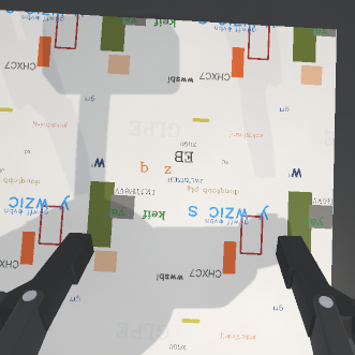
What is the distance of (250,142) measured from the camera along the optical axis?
0.164 m

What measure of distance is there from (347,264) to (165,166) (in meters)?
0.116

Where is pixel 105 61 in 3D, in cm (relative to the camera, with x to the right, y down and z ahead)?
(-4.1, -6.7, 17.0)

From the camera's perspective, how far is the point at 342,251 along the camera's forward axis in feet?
0.522

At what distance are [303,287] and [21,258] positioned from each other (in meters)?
0.146

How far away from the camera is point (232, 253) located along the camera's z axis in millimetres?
162

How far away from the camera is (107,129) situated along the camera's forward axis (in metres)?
0.168

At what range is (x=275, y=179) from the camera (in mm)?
163

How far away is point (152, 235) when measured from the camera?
16.4cm

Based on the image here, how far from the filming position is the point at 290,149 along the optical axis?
16.3 cm

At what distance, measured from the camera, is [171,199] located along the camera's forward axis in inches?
6.49

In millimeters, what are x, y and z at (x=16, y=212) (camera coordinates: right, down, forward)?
(-89, 20, 168)

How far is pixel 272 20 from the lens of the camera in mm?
167

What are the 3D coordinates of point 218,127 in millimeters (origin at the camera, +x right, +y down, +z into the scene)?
(23, -29, 165)

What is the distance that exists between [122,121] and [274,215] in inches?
3.97
